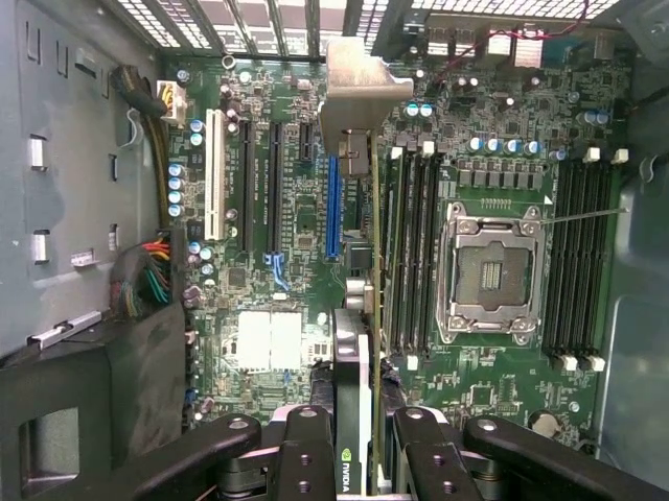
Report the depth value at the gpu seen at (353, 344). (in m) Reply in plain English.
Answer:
The estimated depth of the gpu seen at (353, 344) from the camera is 0.140 meters.
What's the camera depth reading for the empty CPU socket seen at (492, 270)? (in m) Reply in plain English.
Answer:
The camera is separated from the empty CPU socket seen at (492, 270) by 0.295 meters.
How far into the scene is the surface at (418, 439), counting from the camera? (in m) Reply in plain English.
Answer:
The camera sees the surface at (418, 439) at a depth of 0.093 meters.
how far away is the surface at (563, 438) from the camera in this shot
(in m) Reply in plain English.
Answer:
In camera coordinates, the surface at (563, 438) has a depth of 0.314 meters.
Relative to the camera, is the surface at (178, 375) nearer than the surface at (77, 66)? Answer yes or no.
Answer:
no
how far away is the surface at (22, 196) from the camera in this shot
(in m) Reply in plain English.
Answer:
The distance between the lens and the surface at (22, 196) is 0.158 meters.
